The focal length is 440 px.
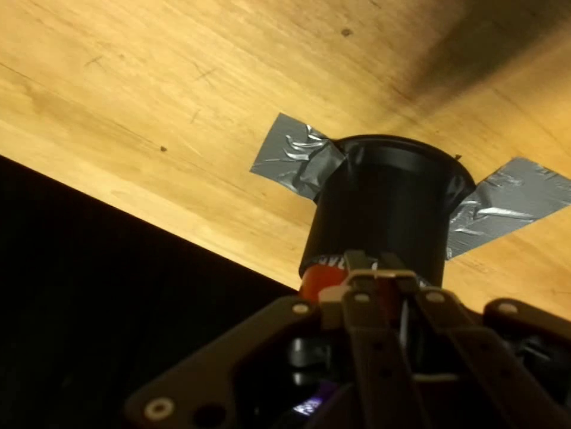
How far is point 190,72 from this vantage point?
0.231 metres

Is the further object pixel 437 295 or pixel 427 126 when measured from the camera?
pixel 427 126

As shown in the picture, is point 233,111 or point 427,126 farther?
point 233,111

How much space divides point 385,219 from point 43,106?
0.246 m

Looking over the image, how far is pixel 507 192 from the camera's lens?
237 millimetres

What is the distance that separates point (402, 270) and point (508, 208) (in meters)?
0.134

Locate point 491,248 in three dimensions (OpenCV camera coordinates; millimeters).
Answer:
(139, 23, 293)

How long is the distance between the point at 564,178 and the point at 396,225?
0.087m

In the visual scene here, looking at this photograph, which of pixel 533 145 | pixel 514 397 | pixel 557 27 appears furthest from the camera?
pixel 533 145

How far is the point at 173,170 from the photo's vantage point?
327 mm

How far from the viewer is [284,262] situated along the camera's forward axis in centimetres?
41.9

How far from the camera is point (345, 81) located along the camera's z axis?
20.5 centimetres

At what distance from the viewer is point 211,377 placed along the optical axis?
92mm

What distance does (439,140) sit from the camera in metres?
0.220

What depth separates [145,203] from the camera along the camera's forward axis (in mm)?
394

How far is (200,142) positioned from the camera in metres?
0.286

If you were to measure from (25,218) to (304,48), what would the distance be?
2.220ft

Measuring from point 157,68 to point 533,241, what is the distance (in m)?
0.246

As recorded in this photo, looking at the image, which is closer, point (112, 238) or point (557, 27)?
point (557, 27)

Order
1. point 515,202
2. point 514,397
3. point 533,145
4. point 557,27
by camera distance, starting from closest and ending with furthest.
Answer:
point 514,397
point 557,27
point 533,145
point 515,202

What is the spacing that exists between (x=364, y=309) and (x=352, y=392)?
0.034 metres

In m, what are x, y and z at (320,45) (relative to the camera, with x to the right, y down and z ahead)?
(0.015, -0.074, 0.191)

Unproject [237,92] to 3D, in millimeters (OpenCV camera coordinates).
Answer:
(-26, -65, 234)
